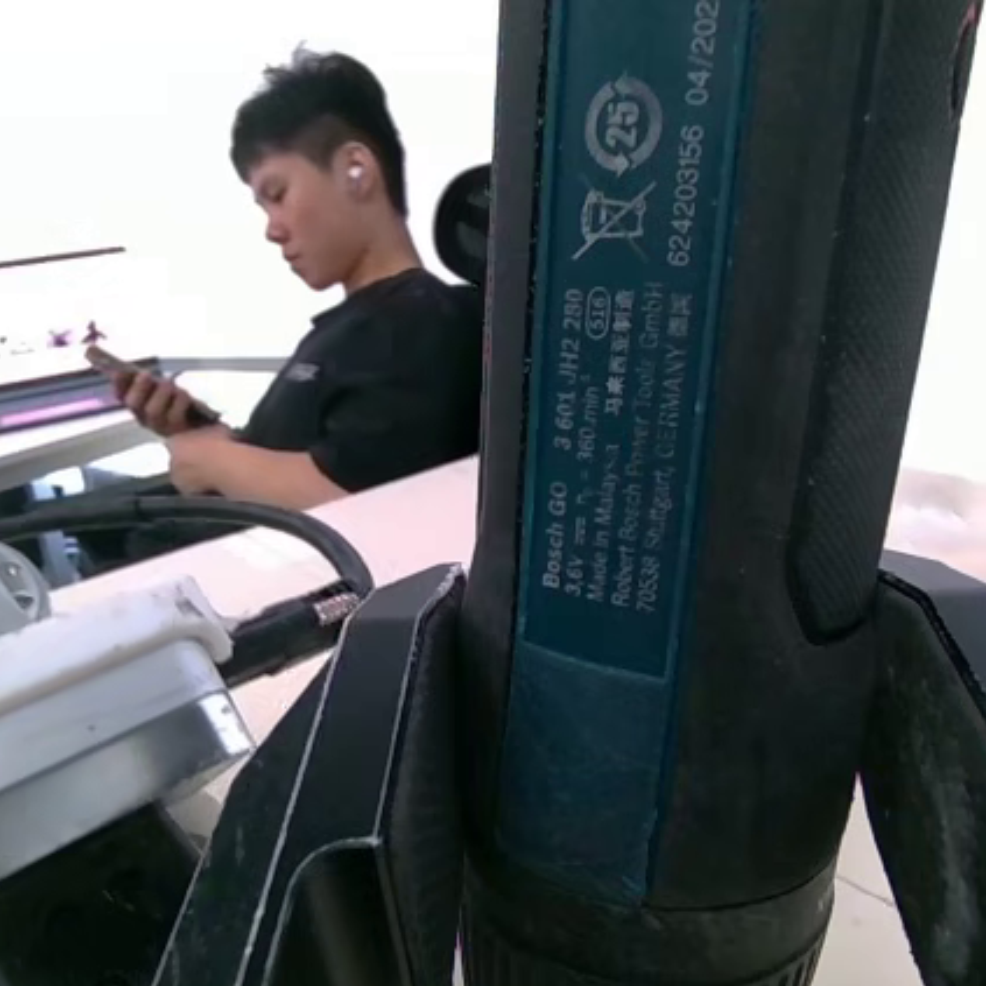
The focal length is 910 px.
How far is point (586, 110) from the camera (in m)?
0.062
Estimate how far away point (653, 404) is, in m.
0.065
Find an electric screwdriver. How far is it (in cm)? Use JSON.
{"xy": [721, 199], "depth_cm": 6.0}
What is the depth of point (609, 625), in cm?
7.0
